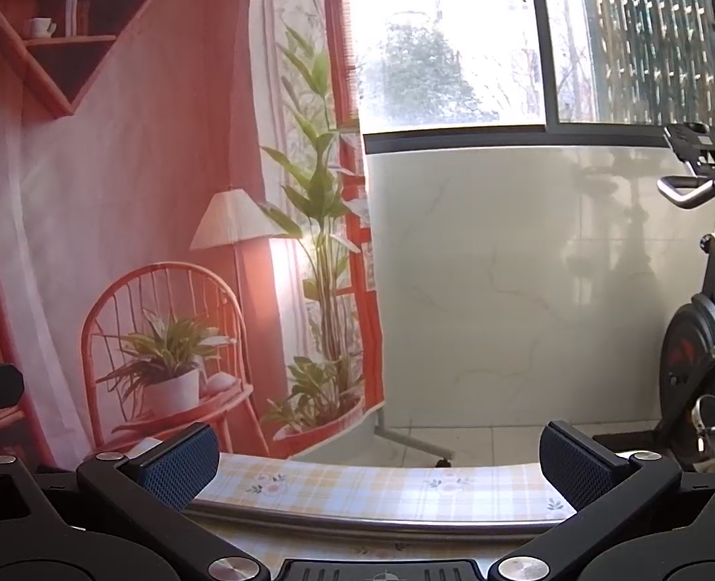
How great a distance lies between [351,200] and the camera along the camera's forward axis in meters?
1.397

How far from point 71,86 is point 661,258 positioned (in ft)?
5.658

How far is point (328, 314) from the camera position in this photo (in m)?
1.367

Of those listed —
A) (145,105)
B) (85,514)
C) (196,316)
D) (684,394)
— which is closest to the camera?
(85,514)

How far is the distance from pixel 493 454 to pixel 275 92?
1.293 metres

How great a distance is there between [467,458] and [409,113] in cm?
118.1

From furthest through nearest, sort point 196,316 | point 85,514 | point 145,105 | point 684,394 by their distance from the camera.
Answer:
1. point 684,394
2. point 196,316
3. point 145,105
4. point 85,514

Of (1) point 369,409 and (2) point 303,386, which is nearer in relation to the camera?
(2) point 303,386

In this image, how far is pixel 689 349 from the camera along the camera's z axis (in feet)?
3.805

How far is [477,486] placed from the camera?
67.0 cm

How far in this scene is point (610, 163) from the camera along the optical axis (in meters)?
1.405

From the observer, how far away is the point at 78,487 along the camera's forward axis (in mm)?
76

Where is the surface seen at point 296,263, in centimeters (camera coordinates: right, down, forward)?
(-15.7, -7.0, 126.2)

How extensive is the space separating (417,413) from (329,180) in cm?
88.7

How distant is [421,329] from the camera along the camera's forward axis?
164.8 centimetres

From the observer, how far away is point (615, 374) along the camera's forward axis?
61.12 inches

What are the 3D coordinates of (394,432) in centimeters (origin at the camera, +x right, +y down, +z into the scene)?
(12.3, 47.8, 160.8)

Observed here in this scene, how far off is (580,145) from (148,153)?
1262mm

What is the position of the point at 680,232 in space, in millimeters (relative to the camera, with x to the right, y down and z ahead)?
(1080, -207, 1393)

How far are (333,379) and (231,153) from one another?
2.254 feet

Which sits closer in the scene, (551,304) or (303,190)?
(303,190)

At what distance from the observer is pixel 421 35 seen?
5.012ft
